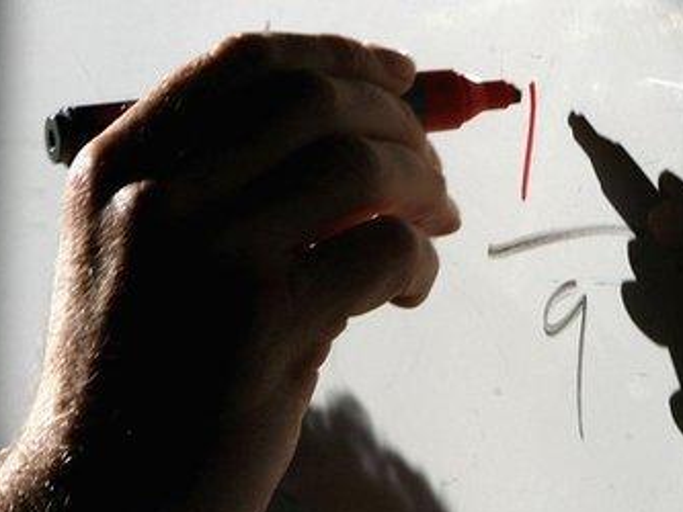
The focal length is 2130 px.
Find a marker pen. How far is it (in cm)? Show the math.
Position in the image: (423, 99)
Opposite edges: (46, 132), (517, 91)
Size in pixels = sqrt((517 - 46)^2 + (132 - 91)^2) = 473 px
Physical size ≈ 13.0 cm
Distance from the camera = focal length * physical size / size in pixels = 2130 * 13.0 / 473 = 58.5 cm
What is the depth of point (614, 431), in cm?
58.5
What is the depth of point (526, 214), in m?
0.607
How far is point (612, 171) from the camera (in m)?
0.590
